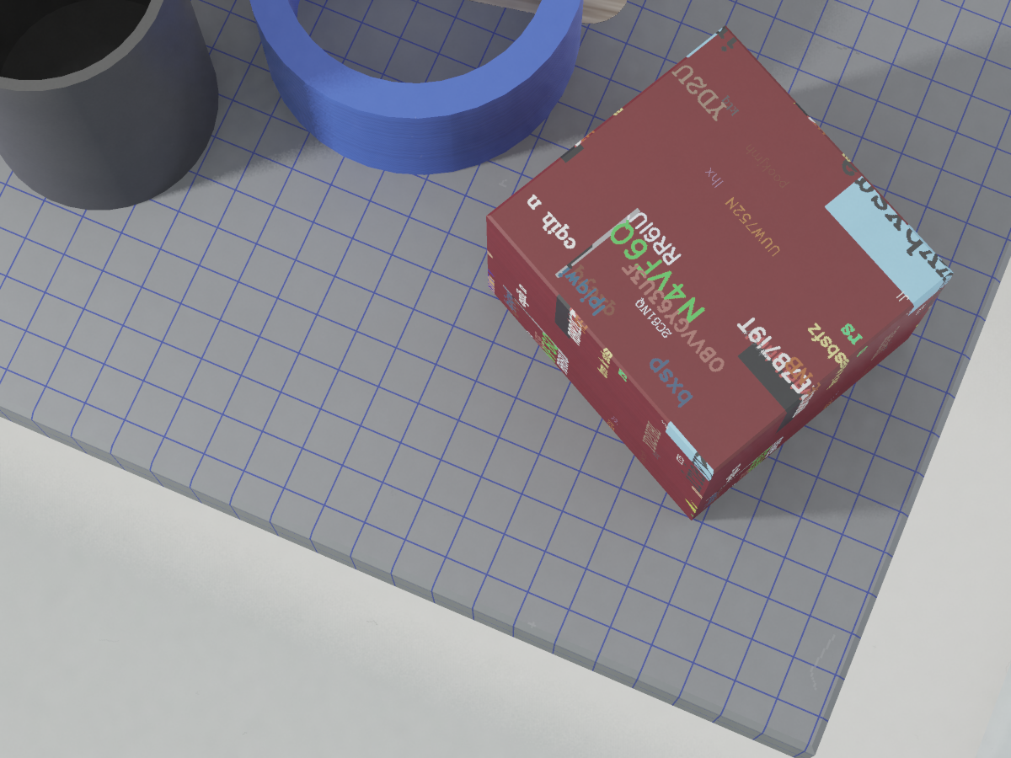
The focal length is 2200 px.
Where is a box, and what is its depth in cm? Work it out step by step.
Pixel: (709, 270)
Endpoints: (592, 131), (829, 404)
Apparent size = √((829 − 592)² + (404 − 131)²) = 362 px
True size ≈ 10.3 cm
Distance from the camera = focal length × true size ÷ apparent size = 2200 × 10.3 ÷ 362 = 62.6 cm
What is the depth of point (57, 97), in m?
0.564
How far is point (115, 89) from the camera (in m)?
0.573
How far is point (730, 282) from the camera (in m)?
0.575
